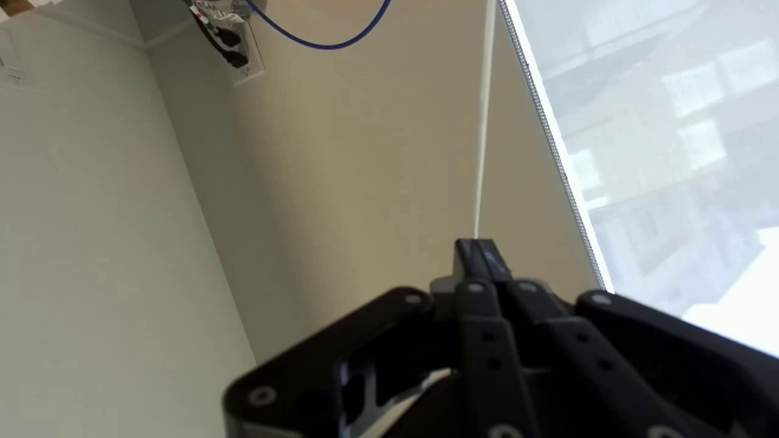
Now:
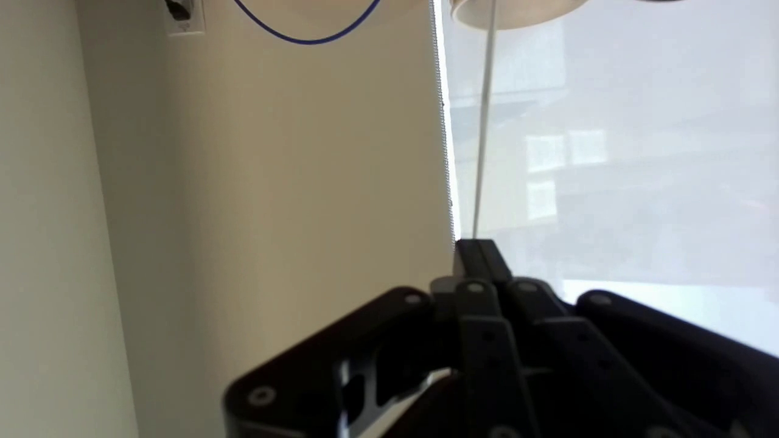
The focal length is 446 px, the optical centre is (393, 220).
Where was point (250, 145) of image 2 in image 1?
[329, 165]
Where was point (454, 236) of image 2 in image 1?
[575, 211]
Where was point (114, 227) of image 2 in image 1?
[230, 275]
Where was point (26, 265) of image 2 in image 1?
[153, 327]
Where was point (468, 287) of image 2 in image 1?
on the gripper
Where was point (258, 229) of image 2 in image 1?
[356, 249]
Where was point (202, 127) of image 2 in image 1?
[283, 160]
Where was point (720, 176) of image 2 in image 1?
out of view
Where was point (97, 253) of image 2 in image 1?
[219, 302]
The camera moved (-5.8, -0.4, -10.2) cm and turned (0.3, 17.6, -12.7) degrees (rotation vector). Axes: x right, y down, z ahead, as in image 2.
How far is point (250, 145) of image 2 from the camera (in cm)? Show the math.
Match in image 1: (329, 165)
Lens distortion: small
Without the rotation = (329, 165) rotated by (-0.3, -17.6, 12.7) degrees = (195, 132)
Shift in x = 195 - 250 = -55 px
Pixels from centre = 195 - 393 = -198 px
Depth = (focal length * move right - pixels from centre * move ahead) / shift = (446 * (-5.8) - (-198) * (-10.2)) / (-55) = (-2586.8 - 2019.6) / (-55) = -4606.4 / (-55) = 83.8 cm
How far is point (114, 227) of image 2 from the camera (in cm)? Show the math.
Match in image 1: (230, 275)
Lens distortion: small
Without the rotation = (230, 275) rotated by (-0.3, -17.6, 12.7) degrees = (39, 227)
Shift in x = 39 - 114 = -75 px
Pixels from centre = 39 - 393 = -354 px
Depth = (focal length * move right - pixels from centre * move ahead) / shift = (446 * (-5.8) - (-354) * (-10.2)) / (-75) = (-2586.8 - 3610.8) / (-75) = -6197.6 / (-75) = 82.6 cm
